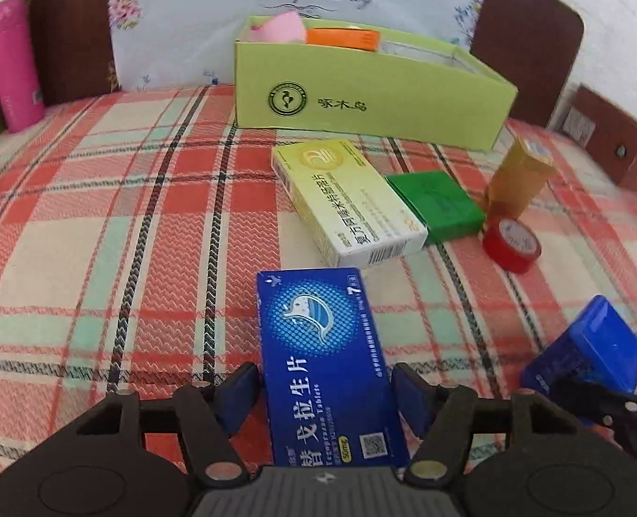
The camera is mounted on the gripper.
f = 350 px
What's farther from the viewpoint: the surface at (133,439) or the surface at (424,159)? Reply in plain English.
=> I'd go with the surface at (424,159).
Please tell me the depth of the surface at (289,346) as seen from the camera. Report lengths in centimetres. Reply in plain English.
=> That's 13.8 cm.
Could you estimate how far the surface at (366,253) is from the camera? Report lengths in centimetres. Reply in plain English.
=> Maybe 20.2 cm.
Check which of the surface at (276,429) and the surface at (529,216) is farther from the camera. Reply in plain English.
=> It's the surface at (529,216).
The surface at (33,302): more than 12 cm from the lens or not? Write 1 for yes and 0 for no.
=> 1
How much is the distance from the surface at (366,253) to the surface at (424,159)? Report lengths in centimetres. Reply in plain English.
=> They're about 16.1 cm apart.
